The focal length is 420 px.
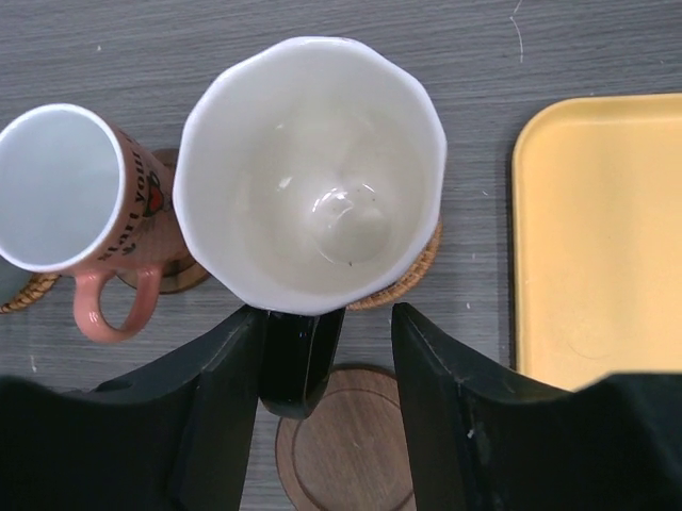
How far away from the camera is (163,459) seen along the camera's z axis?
2.46 inches

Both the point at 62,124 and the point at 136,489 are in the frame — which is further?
the point at 62,124

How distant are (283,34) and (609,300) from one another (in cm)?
24.2

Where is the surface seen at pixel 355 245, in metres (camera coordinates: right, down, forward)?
(0.007, -0.005, 0.150)

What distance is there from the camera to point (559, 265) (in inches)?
8.59

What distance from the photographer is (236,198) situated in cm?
13.1

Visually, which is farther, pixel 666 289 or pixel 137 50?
pixel 137 50

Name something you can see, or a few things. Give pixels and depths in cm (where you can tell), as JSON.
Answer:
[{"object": "woven coaster", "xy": [410, 279]}, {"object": "black cup", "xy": [299, 367], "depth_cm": 13.0}, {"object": "square yellow tray", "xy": [597, 234], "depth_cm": 21.7}]

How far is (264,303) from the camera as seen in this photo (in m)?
0.117

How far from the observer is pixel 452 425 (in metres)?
0.073

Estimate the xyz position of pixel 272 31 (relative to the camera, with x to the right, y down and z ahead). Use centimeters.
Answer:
(-4.0, -14.5, 26.3)

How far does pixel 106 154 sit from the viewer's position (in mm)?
188

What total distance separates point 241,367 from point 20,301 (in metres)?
0.232

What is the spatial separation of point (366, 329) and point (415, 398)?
0.125 meters

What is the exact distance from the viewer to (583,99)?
21.7 centimetres

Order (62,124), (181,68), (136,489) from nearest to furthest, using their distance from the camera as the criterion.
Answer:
(136,489) → (62,124) → (181,68)

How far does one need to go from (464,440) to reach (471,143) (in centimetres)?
20.2

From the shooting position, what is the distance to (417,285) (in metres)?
0.232
